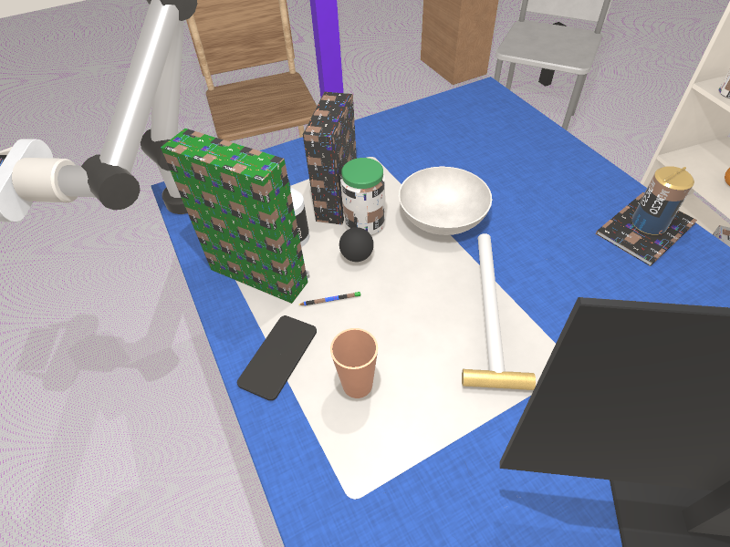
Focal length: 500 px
Q: Distance of the point at 453,214 from the lens?
A: Roughly 41.2 inches
Q: Distance of the box at 329,153 from the lens?
A: Roughly 35.8 inches
Q: Distance of the bowl at 444,200 from the lens?
A: Roughly 42.3 inches
Q: Distance of the hammer at 494,335 from the lens?
A: Roughly 32.5 inches
Q: Distance of the book at 639,240 from the lens?
A: Roughly 38.3 inches
